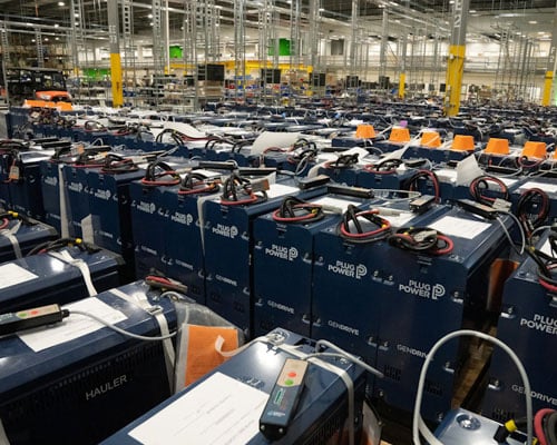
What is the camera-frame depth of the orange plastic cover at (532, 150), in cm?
485.2
